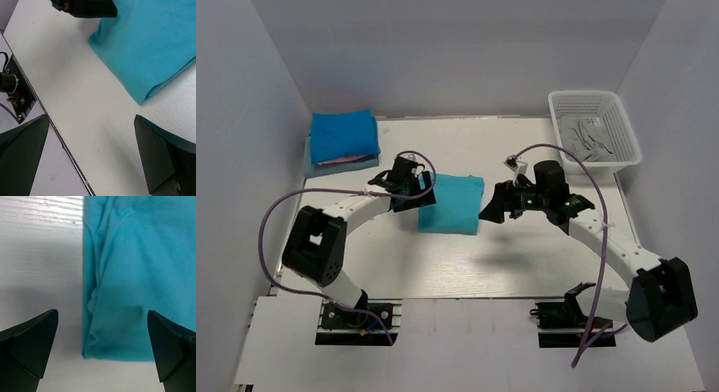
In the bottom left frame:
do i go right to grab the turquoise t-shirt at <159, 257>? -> Yes.
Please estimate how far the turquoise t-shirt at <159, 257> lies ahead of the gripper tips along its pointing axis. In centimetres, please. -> 5.9 cm more.
